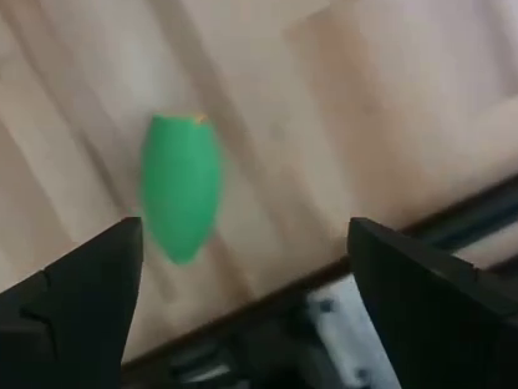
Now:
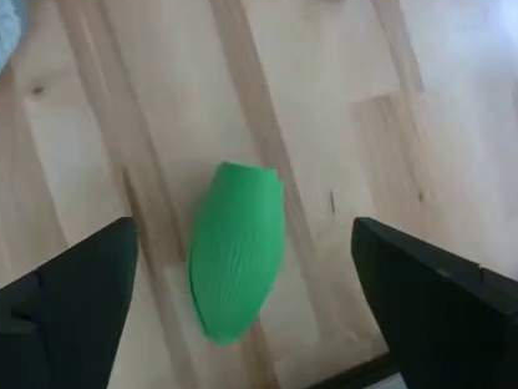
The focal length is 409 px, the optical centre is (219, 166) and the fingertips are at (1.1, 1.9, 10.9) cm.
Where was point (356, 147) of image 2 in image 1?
[297, 70]
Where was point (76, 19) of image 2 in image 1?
[9, 2]
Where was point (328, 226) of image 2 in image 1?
[277, 149]
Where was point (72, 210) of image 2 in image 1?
[49, 174]
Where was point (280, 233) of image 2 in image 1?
[216, 171]
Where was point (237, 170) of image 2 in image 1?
[165, 123]
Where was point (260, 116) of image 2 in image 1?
[196, 62]
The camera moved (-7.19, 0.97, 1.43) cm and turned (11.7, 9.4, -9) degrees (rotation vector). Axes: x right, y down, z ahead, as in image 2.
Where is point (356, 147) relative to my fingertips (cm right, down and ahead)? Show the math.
Match in image 1: (297, 70)
Lens distortion: small
Corrected for the turn = (297, 70) rotated by (-11.7, -9.4, 9) degrees = (235, 164)
Shift in x = 235 - 356 = -121 px
Pixels from centre = 235 - 219 = 16 px
Depth = (focal length * move right - pixels from centre * move ahead) / shift = (409 * (-7.19) - 16 * 1.43) / (-121) = (-2940.71 - 22.88) / (-121) = -2963.59 / (-121) = 24.5 cm
Right of the camera = (x - centre x) * depth / focal length = (356 - 219) * 24.5 / 409 = 8.2 cm
Down from the camera = (y - centre y) * depth / focal length = (147 - 166) * 24.5 / 409 = -1.1 cm
From the fingertips = (right, down, depth) - fingertips = (8.2, -1.1, 24.5) - (1.1, 1.9, 10.9) = (7.1, -3.0, 13.6) cm
Is that point where the fingertips would close? no
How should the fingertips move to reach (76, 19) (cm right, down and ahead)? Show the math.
Match in image 1: (9, 2)
Lens distortion: small
Corrected for the turn = (9, 2) rotated by (-11.7, -9.4, 9) degrees = (-42, 46)
Shift in x = -42 - 76 = -118 px
Pixels from centre = -42 - 219 = -261 px
Depth = (focal length * move right - pixels from centre * move ahead) / shift = (409 * (-7.19) - (-261) * 1.43) / (-118) = (-2940.71 - (-373.23)) / (-118) = -2567.48 / (-118) = 21.8 cm
Right of the camera = (x - centre x) * depth / focal length = (76 - 219) * 21.8 / 409 = -7.6 cm
Down from the camera = (y - centre y) * depth / focal length = (19 - 166) * 21.8 / 409 = -7.8 cm
From the fingertips = (right, down, depth) - fingertips = (-7.6, -7.8, 21.8) - (1.1, 1.9, 10.9) = (-8.7, -9.7, 10.9) cm
Is that point where the fingertips would close? no
